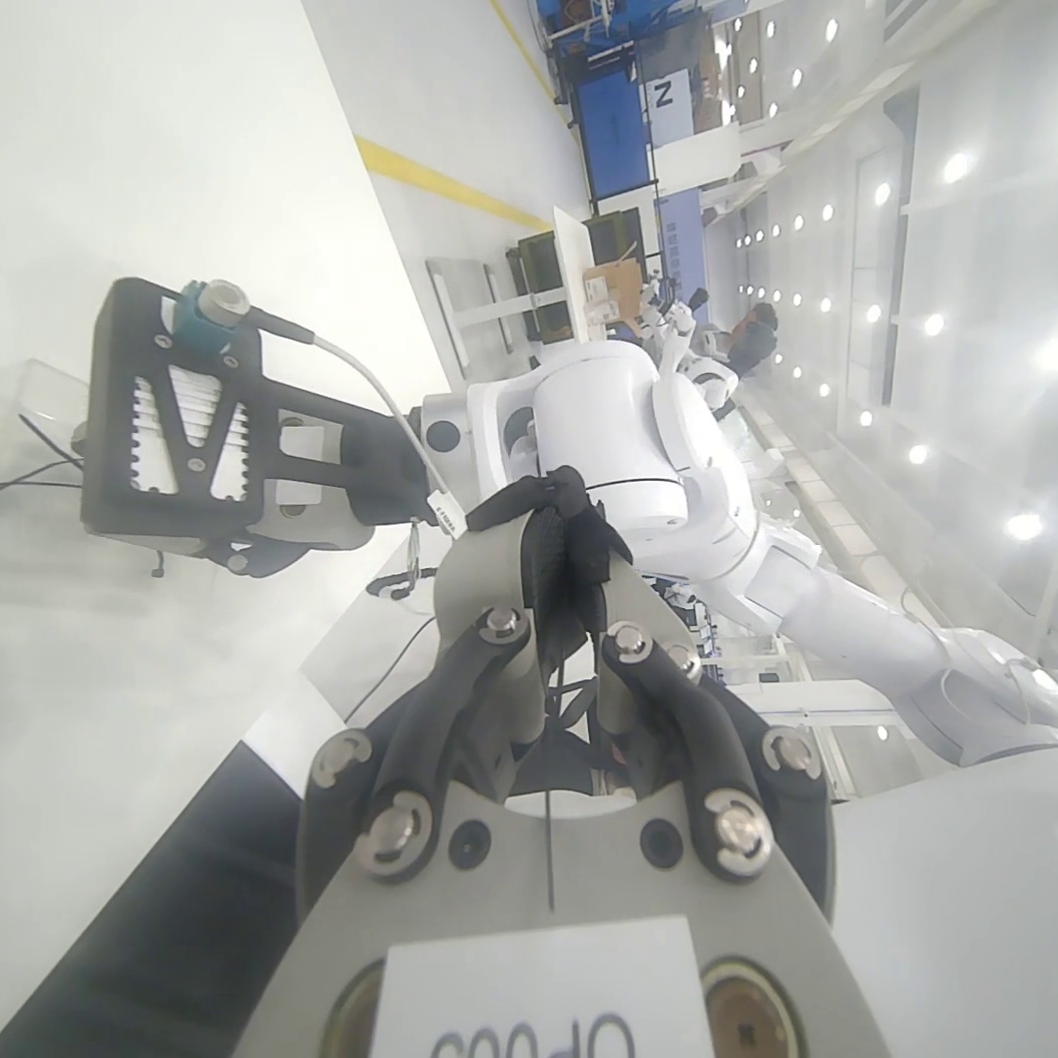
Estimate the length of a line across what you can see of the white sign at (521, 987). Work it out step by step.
Actual span: about 3.3 cm
Opposite edges: (383, 987), (700, 987)
Span in pixels = 700 - 383 = 317 px
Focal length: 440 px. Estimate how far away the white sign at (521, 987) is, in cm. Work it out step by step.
Distance = focal length * actual span / span in pixels = 440 * 3.3 / 317 = 4.6 cm
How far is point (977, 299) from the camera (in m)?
4.027
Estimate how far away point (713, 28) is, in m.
4.767
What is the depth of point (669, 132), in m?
5.108
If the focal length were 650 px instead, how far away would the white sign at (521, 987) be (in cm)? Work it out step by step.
Distance = focal length * actual span / span in pixels = 650 * 3.3 / 317 = 6.8 cm
